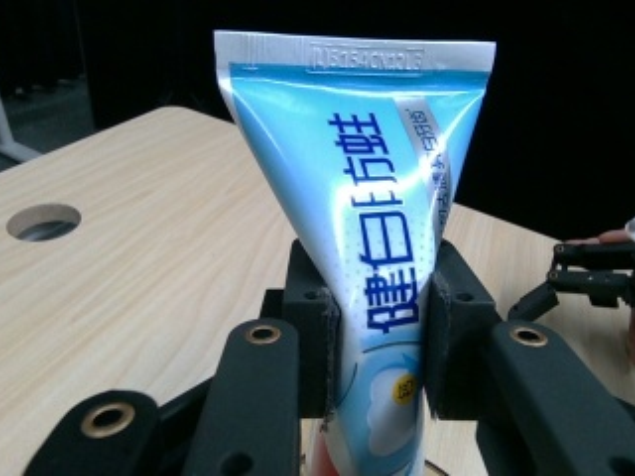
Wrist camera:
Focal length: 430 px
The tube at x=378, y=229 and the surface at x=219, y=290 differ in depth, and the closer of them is the tube at x=378, y=229.
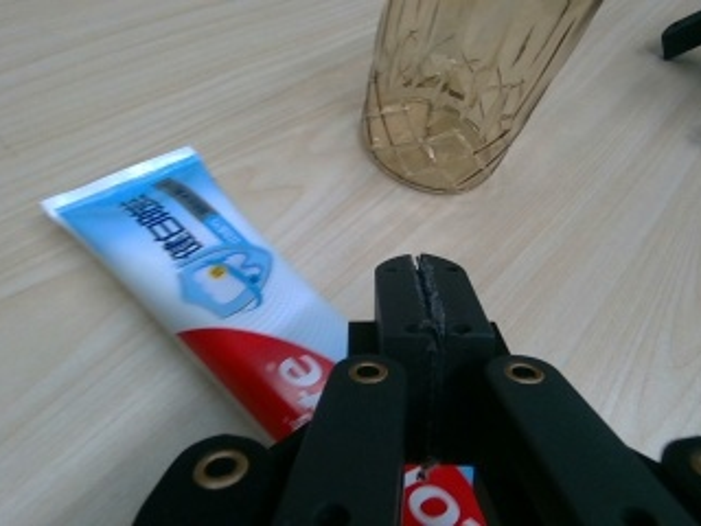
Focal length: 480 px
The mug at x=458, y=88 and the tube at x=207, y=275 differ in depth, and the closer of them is the tube.
